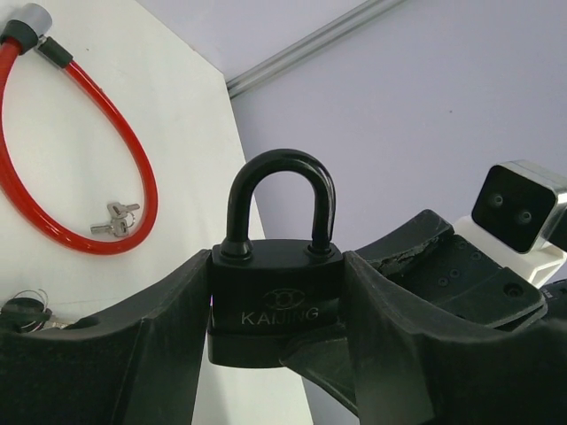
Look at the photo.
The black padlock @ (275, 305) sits 1.0 inches from the gripper's fingertips.
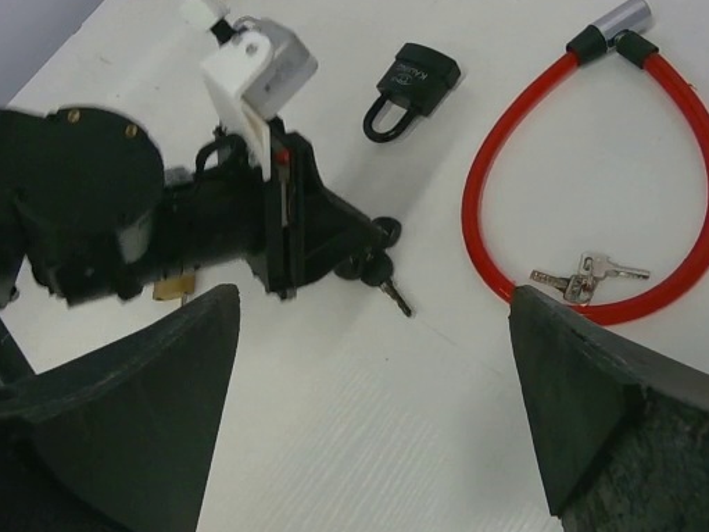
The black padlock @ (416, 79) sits 12.7 inches from the gripper's fingertips.
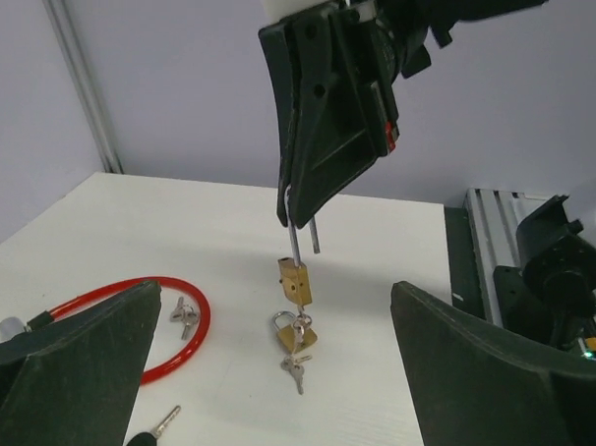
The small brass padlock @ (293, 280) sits 3.9 inches from the gripper's fingertips.
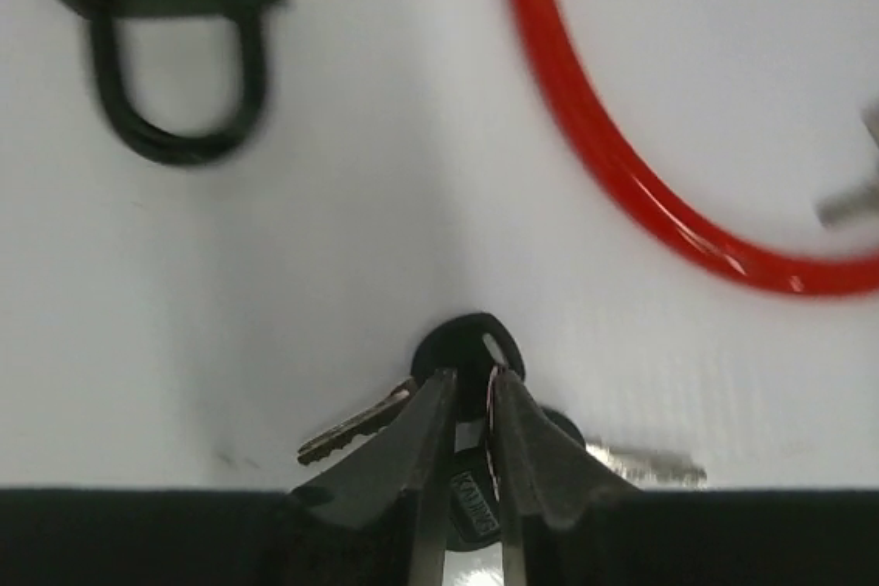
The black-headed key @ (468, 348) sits 0.4 inches from the gripper's fingertips.
